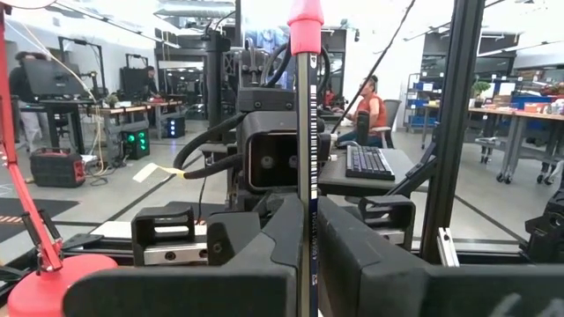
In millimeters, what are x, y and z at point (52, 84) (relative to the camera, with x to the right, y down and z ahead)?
(-2992, -984, 3647)

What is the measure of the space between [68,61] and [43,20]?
59.3cm

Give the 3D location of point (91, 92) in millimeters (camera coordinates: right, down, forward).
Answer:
(-2654, -939, 3892)

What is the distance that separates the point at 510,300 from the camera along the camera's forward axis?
0.036m

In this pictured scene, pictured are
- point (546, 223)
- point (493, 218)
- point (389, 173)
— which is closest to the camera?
point (546, 223)

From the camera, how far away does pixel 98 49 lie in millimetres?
4643

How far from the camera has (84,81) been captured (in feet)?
13.494

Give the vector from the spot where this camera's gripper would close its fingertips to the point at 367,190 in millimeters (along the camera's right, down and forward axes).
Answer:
(246, 71, 763)

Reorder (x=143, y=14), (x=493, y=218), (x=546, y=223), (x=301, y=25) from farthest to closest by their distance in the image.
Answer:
(x=143, y=14), (x=493, y=218), (x=546, y=223), (x=301, y=25)

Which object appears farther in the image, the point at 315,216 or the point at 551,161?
the point at 551,161

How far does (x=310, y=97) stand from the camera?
10.3cm

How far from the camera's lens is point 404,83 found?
549.0cm

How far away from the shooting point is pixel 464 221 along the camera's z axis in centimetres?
279.6

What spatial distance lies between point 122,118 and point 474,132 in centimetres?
617.9

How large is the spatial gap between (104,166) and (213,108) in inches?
147.82

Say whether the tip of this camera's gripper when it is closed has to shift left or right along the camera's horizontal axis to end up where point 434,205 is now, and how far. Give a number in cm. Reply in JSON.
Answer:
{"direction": "right", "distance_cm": 26.1}

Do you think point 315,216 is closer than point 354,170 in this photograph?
Yes

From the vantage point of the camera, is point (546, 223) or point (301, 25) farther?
point (546, 223)

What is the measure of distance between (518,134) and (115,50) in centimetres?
645.6

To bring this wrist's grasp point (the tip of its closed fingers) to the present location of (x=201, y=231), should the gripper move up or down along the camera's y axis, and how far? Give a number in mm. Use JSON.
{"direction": "down", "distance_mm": 30}

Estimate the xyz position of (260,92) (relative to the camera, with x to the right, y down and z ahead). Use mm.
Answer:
(-21, -61, 252)

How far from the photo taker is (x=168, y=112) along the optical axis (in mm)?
5654

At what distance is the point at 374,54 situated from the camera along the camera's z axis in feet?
17.436

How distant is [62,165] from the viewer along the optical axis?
3.282 meters

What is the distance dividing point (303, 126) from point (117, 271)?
0.079m

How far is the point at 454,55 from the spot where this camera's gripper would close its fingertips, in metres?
0.468

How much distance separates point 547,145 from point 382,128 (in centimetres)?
240.6
